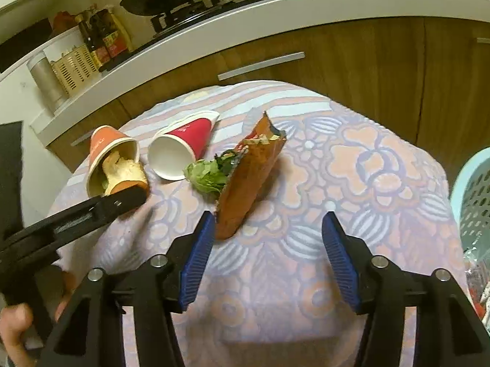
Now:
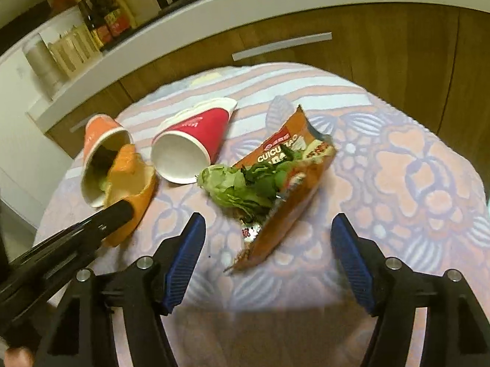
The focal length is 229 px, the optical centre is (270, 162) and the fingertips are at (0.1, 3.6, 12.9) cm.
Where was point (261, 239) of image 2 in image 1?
[229, 214]
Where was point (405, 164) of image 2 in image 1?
[356, 154]
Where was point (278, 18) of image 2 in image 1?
[259, 40]
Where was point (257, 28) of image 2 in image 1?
[240, 50]
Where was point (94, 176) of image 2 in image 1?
[97, 179]
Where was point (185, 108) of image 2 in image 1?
[176, 120]
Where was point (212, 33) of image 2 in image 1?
[201, 56]
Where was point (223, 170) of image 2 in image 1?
[204, 162]
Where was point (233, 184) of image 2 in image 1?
[209, 170]
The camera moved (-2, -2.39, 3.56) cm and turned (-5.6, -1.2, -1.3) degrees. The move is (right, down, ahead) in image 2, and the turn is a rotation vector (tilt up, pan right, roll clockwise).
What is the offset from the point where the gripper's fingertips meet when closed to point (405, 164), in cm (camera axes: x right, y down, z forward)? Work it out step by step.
Same point in image 1: (356, 154)
Lens distortion: too large to triangulate
Depth by eye ≈ 14.2 cm
Right of the camera ≈ 9.6 cm
Down from the camera ≈ 0.1 cm
From the fingertips = (right, down, depth) - fingertips = (9.6, 0.1, 14.2) - (0.1, 3.6, 12.9) = (9.5, -3.5, 1.3) cm
Between the fingers? no
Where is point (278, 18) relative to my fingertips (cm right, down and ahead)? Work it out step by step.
Same point in image 1: (259, 40)
Lens distortion: too large to triangulate
Depth by eye ≈ 25.7 cm
Right of the camera ≈ 1.1 cm
Down from the camera ≈ -19.0 cm
From the fingertips = (right, down, depth) - fingertips = (1.1, -19.0, 25.7) - (0.1, 3.6, 12.9) = (1.0, -22.6, 12.8) cm
Between the fingers? no
